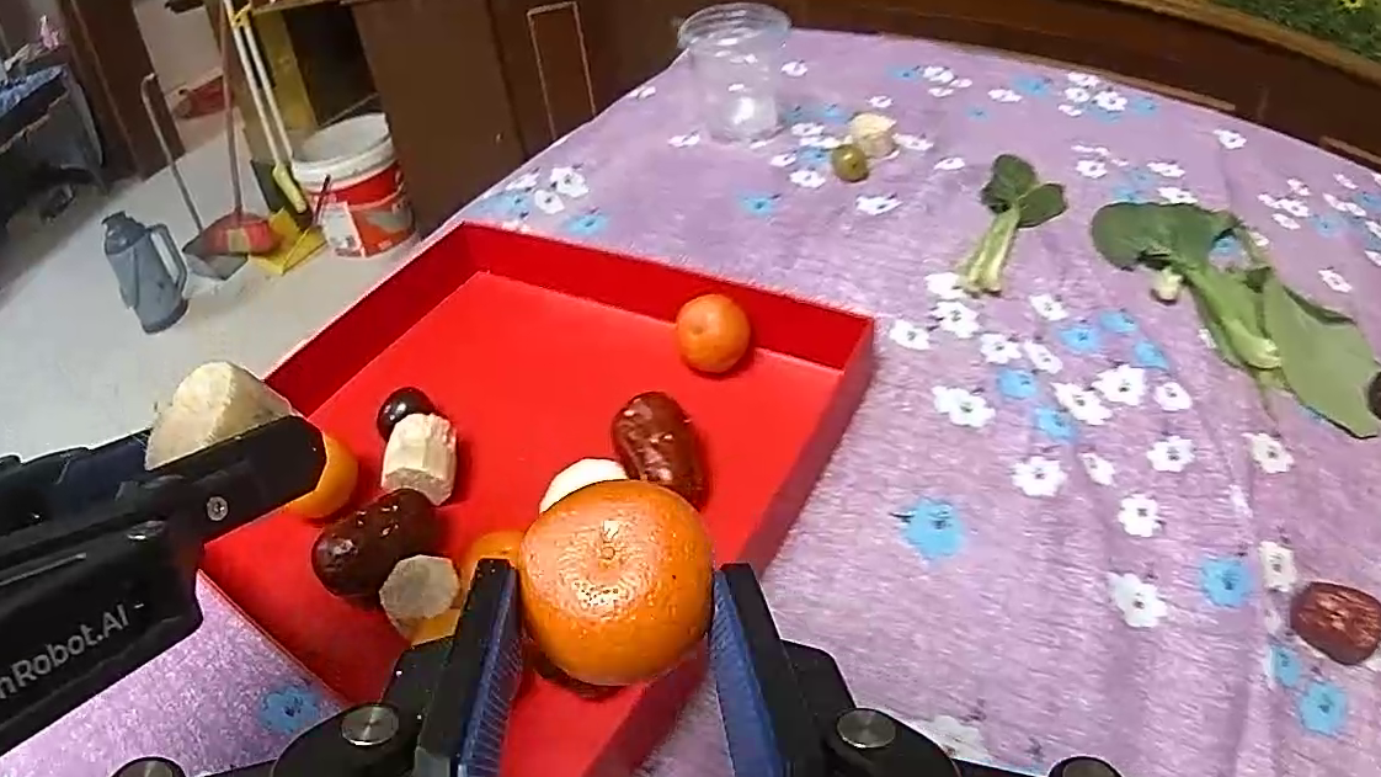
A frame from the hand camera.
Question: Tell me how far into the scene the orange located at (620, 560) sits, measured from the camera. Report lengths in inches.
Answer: 4.4 inches

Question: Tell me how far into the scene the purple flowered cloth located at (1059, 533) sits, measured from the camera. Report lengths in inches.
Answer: 9.5 inches

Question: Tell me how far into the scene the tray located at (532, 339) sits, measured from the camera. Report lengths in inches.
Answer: 14.6 inches

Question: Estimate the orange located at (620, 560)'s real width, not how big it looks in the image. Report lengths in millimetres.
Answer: 29 millimetres

